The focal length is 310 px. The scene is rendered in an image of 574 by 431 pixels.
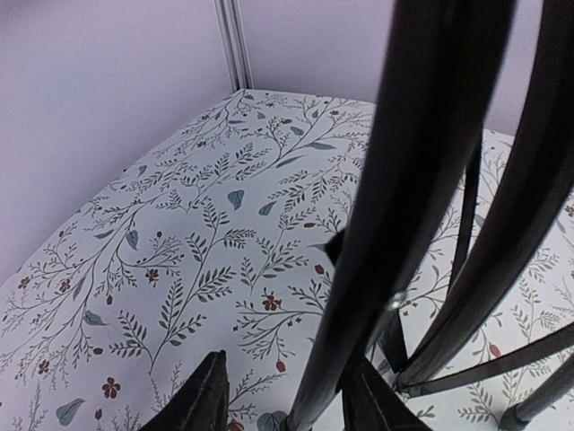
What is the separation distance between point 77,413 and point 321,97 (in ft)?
1.719

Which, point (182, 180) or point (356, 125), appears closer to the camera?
point (182, 180)

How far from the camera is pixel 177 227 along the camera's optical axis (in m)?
0.296

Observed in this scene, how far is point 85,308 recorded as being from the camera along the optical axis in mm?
230

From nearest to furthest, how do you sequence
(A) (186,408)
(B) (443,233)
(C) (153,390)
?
(A) (186,408) < (C) (153,390) < (B) (443,233)

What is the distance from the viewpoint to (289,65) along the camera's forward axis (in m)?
0.526

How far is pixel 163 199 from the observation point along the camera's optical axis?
13.06 inches

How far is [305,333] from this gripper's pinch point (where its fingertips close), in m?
0.114

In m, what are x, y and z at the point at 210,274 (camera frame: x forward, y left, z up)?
(0.249, 0.062, -0.053)

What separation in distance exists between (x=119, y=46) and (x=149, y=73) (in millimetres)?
69

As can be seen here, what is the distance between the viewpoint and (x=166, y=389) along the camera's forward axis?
0.177 metres

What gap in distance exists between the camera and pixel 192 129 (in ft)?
1.493

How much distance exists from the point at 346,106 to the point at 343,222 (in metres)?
0.253

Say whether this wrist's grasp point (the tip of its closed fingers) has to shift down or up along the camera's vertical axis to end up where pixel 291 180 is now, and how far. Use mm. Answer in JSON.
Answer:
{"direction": "up", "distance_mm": 86}

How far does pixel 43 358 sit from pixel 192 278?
16.5cm

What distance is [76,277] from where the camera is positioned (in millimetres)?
259

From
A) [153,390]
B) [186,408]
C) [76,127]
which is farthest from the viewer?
[76,127]

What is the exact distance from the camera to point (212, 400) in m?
0.073

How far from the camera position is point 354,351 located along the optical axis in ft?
0.226

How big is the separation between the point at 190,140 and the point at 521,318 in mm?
449

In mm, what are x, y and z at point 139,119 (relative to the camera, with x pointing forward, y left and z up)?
(413, 219, 138)

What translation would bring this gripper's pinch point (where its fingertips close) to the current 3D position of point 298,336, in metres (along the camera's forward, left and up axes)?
(0.107, -0.009, -0.035)

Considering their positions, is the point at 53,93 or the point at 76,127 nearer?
the point at 53,93

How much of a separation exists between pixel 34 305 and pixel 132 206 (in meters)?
0.162

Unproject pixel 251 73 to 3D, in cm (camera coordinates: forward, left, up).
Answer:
(57.8, 6.7, 28.2)

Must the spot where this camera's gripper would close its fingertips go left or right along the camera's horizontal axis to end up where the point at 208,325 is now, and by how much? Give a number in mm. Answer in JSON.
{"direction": "left", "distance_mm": 57}

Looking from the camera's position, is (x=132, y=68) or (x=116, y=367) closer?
(x=116, y=367)
